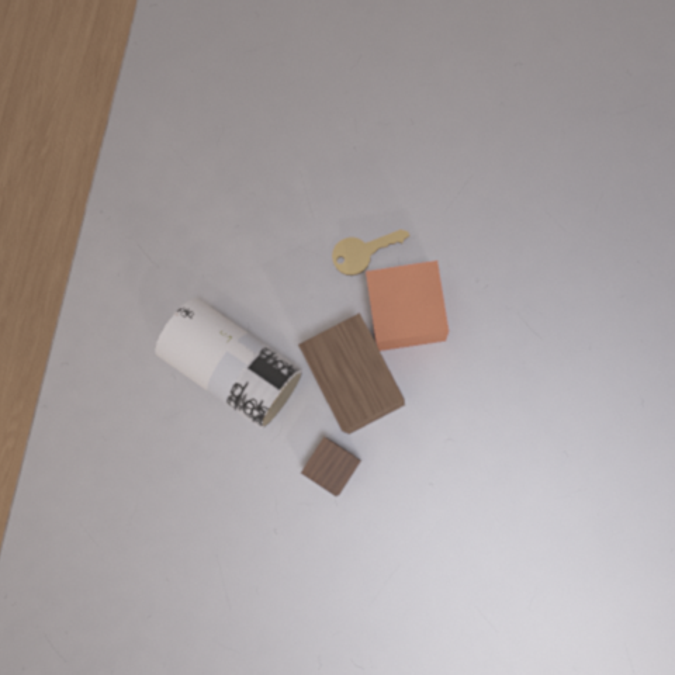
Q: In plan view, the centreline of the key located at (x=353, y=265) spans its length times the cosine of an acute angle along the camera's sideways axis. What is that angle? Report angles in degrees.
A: 12
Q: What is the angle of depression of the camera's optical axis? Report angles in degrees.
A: 80
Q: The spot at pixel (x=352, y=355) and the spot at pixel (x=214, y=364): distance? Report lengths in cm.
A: 6.5
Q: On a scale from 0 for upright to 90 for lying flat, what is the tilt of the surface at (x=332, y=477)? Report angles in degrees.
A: 90
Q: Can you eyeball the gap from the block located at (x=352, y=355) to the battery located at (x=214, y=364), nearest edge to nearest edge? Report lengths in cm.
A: 0.5
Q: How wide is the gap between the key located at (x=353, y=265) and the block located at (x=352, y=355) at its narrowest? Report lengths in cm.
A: 2.7
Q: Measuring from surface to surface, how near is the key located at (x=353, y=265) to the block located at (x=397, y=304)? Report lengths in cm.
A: 0.8
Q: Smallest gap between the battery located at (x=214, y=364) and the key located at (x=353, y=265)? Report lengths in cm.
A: 5.1
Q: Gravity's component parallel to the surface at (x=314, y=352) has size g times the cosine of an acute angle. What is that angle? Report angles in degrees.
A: 90
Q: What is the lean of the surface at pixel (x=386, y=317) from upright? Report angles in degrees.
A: 90
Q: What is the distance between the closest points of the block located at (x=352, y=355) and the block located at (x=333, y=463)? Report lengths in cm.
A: 0.7
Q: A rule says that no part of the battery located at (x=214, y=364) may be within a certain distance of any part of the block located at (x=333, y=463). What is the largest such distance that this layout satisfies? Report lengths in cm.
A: 2.6
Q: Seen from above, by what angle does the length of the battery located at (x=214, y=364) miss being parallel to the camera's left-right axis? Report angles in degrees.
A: 35
